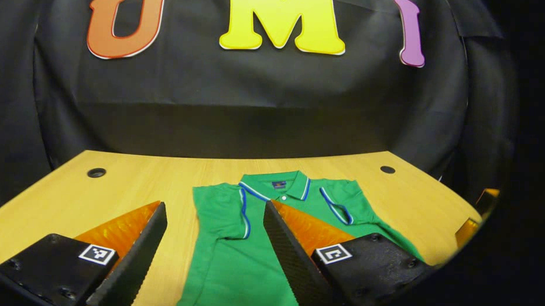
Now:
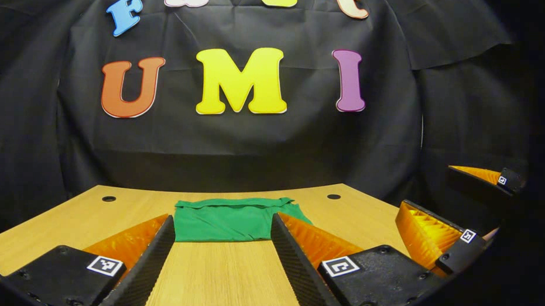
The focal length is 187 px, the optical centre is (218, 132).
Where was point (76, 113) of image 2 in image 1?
[57, 64]
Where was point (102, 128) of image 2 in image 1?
[87, 75]
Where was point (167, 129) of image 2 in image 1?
[178, 68]
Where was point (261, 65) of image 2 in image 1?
out of view
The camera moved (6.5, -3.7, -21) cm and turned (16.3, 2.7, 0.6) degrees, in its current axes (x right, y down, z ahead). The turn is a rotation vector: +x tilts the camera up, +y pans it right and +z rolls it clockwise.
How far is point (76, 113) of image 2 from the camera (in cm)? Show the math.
Same point in image 1: (57, 64)
Lens distortion: too large to triangulate
Depth ≈ 65.8 cm
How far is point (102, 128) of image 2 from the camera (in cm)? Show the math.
Same point in image 1: (87, 75)
Lens distortion: too large to triangulate
Depth ≈ 66.7 cm
